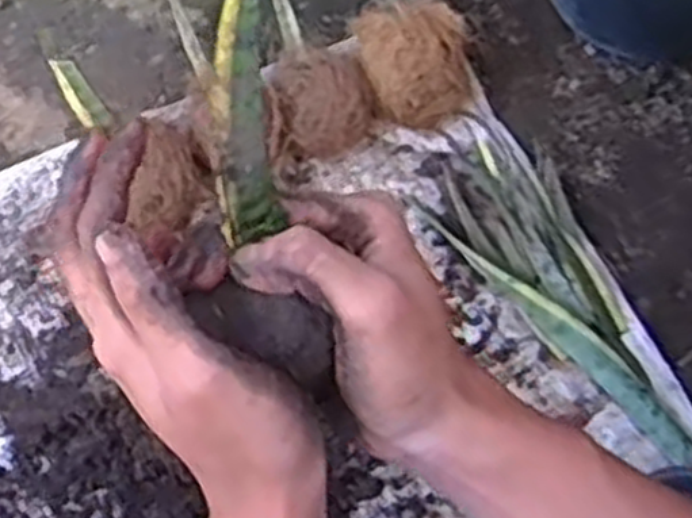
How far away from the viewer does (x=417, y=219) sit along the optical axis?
0.994 meters

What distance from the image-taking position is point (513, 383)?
3.163 ft

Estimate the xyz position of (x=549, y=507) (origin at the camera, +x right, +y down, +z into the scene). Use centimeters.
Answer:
(7.0, 8.8, 39.7)

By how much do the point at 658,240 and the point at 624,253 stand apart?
0.129 ft

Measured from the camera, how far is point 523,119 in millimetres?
1059

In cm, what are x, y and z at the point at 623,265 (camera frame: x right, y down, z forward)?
(25.0, 0.3, 100.9)

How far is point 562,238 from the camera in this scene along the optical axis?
1000 mm

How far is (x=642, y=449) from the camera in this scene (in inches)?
36.72

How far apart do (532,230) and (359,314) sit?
66.6 centimetres

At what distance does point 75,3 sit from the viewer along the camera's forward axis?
1.059 metres

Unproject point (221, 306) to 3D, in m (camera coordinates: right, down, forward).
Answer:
(-0.045, 0.016, 0.370)

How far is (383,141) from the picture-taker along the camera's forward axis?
1026 mm

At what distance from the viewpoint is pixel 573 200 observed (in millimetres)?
1024

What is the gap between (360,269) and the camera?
359 mm
